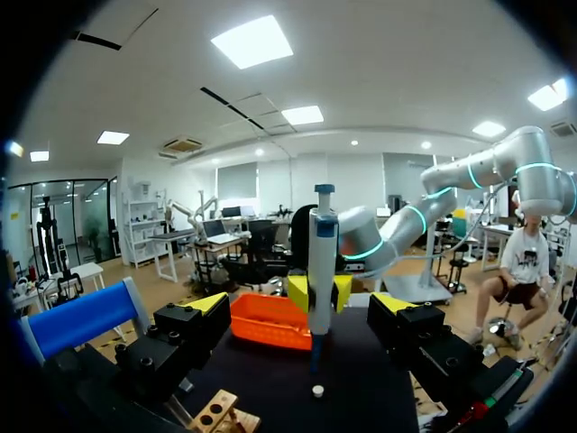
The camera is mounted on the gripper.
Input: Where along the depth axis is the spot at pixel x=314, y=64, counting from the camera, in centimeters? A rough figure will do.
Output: 147 centimeters
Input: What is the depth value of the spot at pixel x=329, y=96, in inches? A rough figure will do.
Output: 87 inches
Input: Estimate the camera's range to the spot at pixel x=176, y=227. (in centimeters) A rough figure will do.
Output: 465 centimeters
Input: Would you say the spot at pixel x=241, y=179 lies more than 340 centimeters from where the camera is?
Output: yes
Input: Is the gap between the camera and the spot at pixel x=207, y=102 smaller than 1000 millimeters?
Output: no
